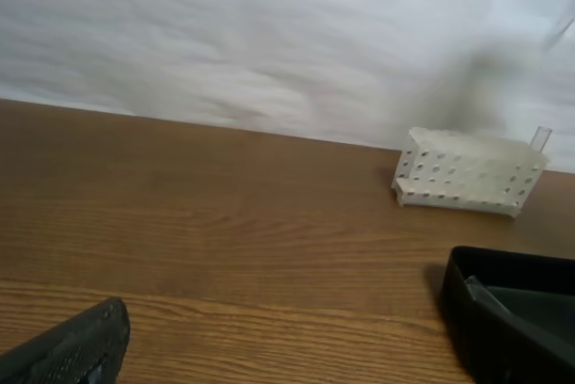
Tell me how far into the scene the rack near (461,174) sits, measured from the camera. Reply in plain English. Seen from the camera, the rack lies at a depth of 46.5 centimetres.
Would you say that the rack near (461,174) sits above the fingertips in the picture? Yes.
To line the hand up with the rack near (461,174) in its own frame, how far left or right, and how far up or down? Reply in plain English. Aligning the claw with the rack near (461,174) in gripper coordinates takes 20.3 centimetres right and 11.1 centimetres down.
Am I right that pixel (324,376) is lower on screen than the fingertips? Yes.
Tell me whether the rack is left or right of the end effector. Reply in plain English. The rack lies to the gripper's right.
